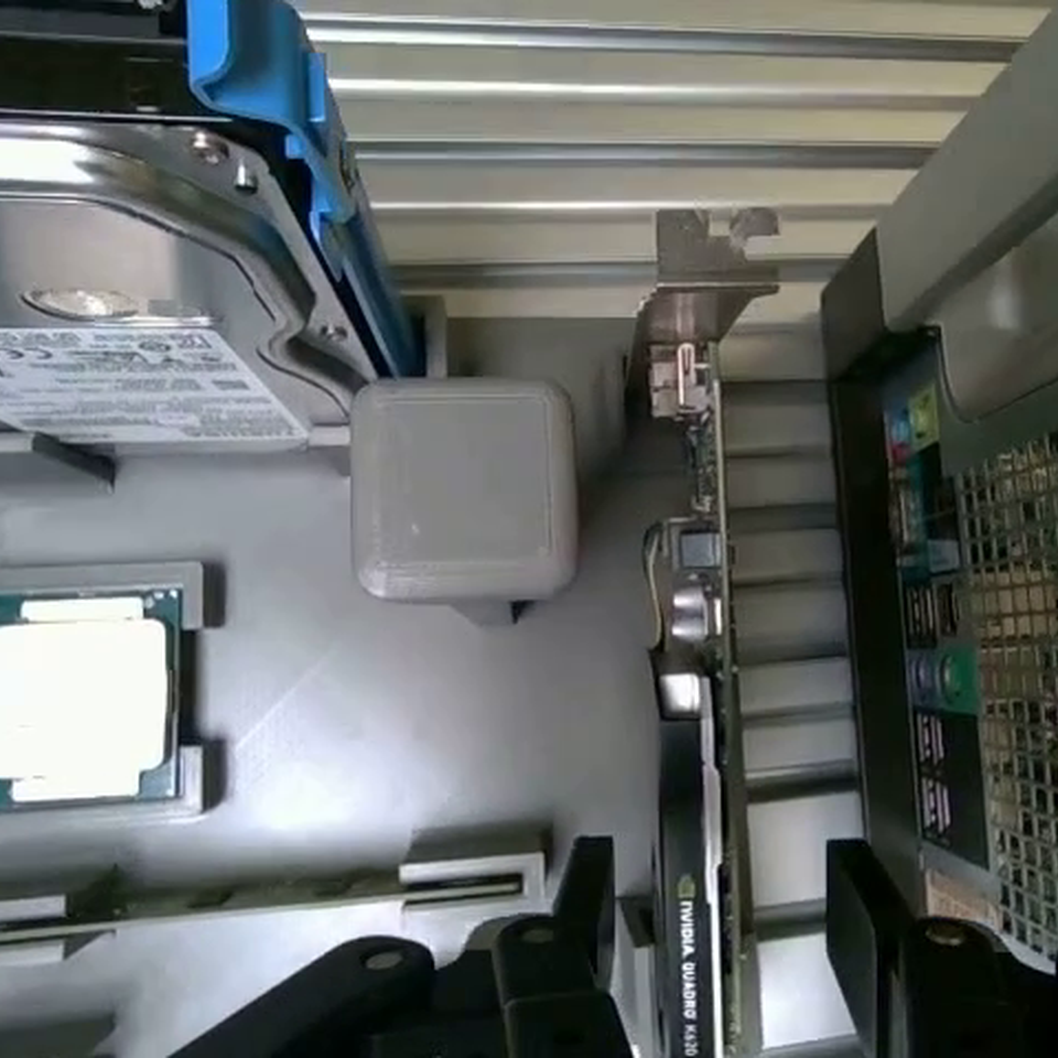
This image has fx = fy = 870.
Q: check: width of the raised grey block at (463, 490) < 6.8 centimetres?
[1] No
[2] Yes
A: 2
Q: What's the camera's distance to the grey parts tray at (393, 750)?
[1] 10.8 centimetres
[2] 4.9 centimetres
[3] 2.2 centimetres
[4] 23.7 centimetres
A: 4
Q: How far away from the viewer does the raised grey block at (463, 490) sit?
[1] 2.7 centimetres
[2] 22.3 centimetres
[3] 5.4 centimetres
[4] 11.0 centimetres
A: 4
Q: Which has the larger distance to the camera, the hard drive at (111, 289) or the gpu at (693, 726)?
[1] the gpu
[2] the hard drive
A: 1
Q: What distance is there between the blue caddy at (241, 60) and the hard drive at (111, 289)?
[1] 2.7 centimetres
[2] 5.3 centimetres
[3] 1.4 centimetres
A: 2
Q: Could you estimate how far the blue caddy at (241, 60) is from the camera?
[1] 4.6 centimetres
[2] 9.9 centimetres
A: 2
